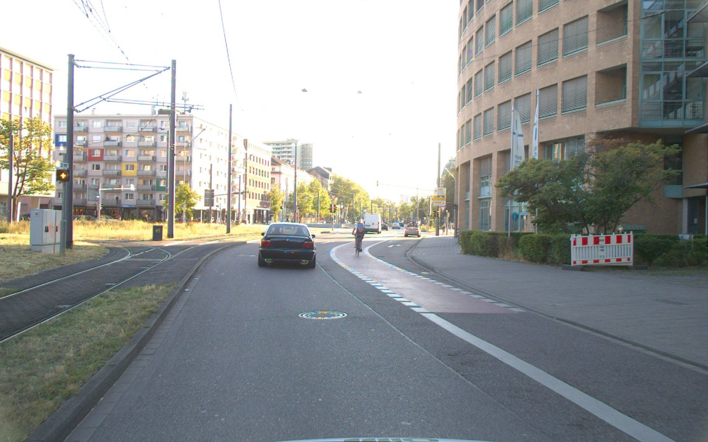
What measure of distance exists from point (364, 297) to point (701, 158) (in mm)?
31963

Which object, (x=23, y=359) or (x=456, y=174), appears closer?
(x=23, y=359)

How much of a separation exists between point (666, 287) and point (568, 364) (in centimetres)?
862

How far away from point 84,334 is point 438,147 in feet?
239

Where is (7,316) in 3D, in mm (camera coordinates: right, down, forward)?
(-4991, 1338, 8433)

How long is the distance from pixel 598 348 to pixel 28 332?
6.92 meters

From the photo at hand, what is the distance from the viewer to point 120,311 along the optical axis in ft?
28.5

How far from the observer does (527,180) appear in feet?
76.7

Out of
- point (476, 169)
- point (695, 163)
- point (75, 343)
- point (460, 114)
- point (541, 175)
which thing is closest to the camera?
point (75, 343)

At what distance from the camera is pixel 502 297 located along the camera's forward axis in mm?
12390

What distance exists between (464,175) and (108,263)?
1696 inches

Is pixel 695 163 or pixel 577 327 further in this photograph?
pixel 695 163

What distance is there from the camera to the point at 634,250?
1986 cm

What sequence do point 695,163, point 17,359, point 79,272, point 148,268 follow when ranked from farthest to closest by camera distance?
point 695,163, point 148,268, point 79,272, point 17,359

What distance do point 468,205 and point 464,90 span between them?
34.8 ft

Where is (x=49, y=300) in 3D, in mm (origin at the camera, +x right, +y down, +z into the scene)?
(-5307, 1354, 10182)

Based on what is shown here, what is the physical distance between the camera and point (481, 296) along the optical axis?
41.1ft

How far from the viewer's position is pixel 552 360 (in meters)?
6.54

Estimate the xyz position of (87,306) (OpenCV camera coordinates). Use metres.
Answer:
(-4.34, 1.35, 9.47)

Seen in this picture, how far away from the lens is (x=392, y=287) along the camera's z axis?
1343 centimetres

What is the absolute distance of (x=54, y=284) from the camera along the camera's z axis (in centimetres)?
1245

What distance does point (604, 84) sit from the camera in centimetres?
3629

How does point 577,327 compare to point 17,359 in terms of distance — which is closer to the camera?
point 17,359
